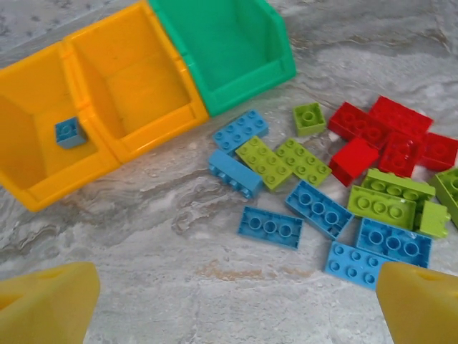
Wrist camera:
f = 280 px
Prompt: How far do the fingertips need to slide left or right to match up with the blue lego seen at (250, 125)?
Response: right: 1.8 cm

Prompt: gap between jaw tips and the red lego seen at (355, 158)?
Response: 24.3 cm

Prompt: How far forward until the jaws are level with the blue lego seen at (250, 125)?
Response: 26.3 cm

Prompt: Figure out whether the blue brick seen at (322, 213) lies left or right of the hand.
Response: right

Prompt: If the end effector travels 12 cm straight along where it's pointed, does it stop short of the blue brick seen at (322, 213)? Yes or no?
Response: yes

